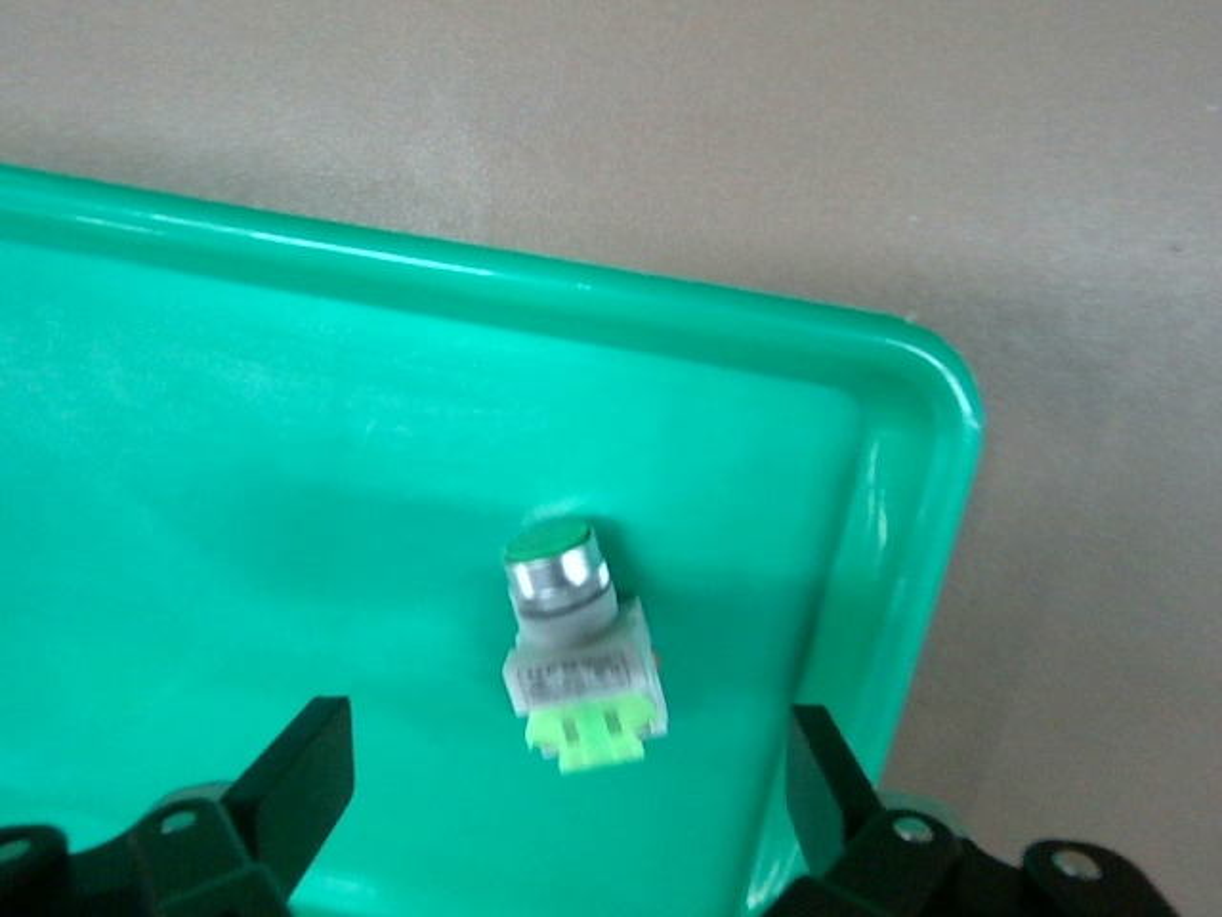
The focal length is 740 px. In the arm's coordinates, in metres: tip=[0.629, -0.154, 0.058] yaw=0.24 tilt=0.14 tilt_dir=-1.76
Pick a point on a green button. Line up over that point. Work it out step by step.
Green button: pixel (573, 648)
Going straight down, the gripper lands at: (584, 678)
Offset right in the image: about -0.002 m
Offset up in the image: about 0.007 m
Image right, in the arm's axes = (cos(yaw), sin(yaw)) = (cos(0.24), sin(0.24)) = (0.971, 0.238)
Image up, in the arm's axes = (-sin(yaw), cos(yaw)) = (-0.238, 0.971)
Move = offset right * image right + offset up * image up = -0.002 * (0.971, 0.238) + 0.007 * (-0.238, 0.971) = (-0.004, 0.006) m
Target = tip + move = (0.629, -0.154) + (-0.004, 0.006) = (0.625, -0.148) m
Distance to move = sqrt((-0.004)^2 + 0.006^2) = 0.007 m
Lined up before the move (within 0.02 m)? 0.007 < 0.02, so yes
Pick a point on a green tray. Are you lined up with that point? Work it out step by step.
Green tray: pixel (285, 423)
Going straight down, the gripper lands at: (584, 678)
Offset right in the image: about -0.087 m
Offset up in the image: about 0.064 m
Image right, in the arm's axes = (cos(yaw), sin(yaw)) = (cos(0.24), sin(0.24)) = (0.971, 0.238)
Image up, in the arm's axes = (-sin(yaw), cos(yaw)) = (-0.238, 0.971)
Move = offset right * image right + offset up * image up = -0.087 * (0.971, 0.238) + 0.064 * (-0.238, 0.971) = (-0.100, 0.041) m
Target = tip + move = (0.629, -0.154) + (-0.100, 0.041) = (0.529, -0.113) m
Distance to move = sqrt((-0.100)^2 + 0.041^2) = 0.108 m
Lined up (within 0.02 m)? 0.108 >= 0.02, so no
